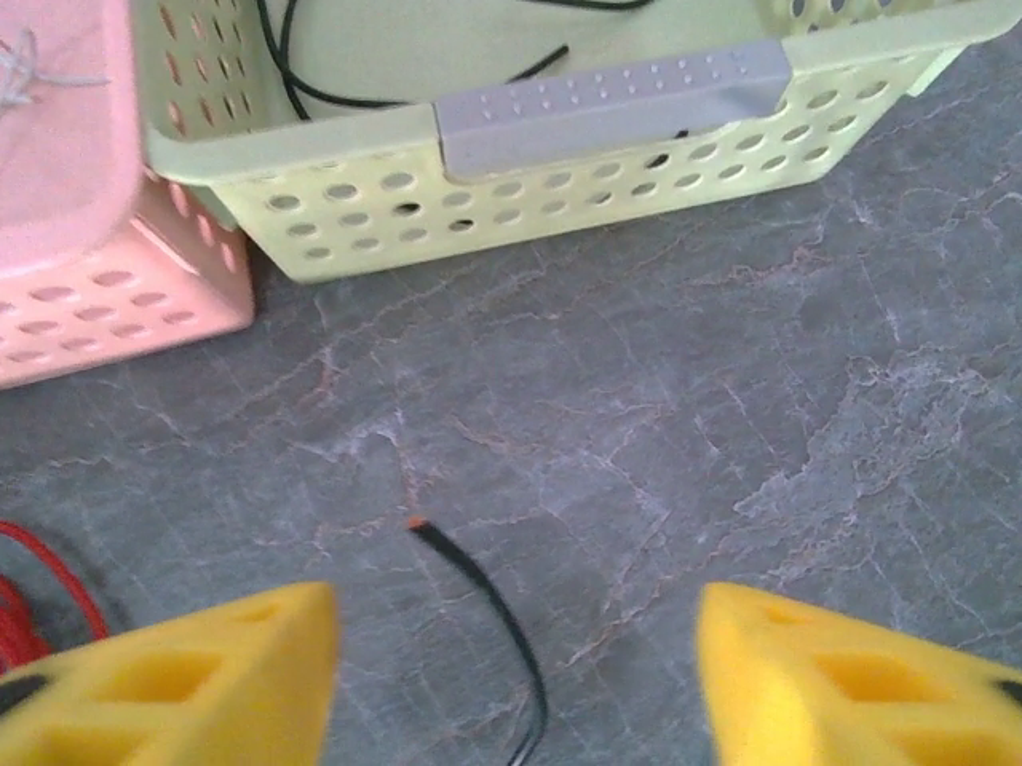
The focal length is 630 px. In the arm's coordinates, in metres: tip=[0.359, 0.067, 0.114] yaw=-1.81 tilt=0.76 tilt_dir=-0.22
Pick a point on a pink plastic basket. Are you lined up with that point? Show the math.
Pink plastic basket: pixel (118, 270)
Going straight down, the gripper lands at: (524, 592)
Error right in the image ≈ -0.096 m
Error up in the image ≈ 0.073 m
Image right, in the arm's axes = (cos(yaw), sin(yaw)) = (cos(-1.81), sin(-1.81)) = (-0.237, -0.972)
Image up, in the arm's axes = (-sin(yaw), cos(yaw)) = (0.972, -0.237)
Move = error right × image right + error up × image up = -0.096 × (-0.237, -0.972) + 0.073 × (0.972, -0.237) = (0.094, 0.076) m
Target = tip + move = (0.359, 0.067) + (0.094, 0.076) = (0.453, 0.143) m
Distance to move = √(0.094² + 0.076²) = 0.121 m
Lined up (within 0.02 m)? 0.121 ≥ 0.02, so no
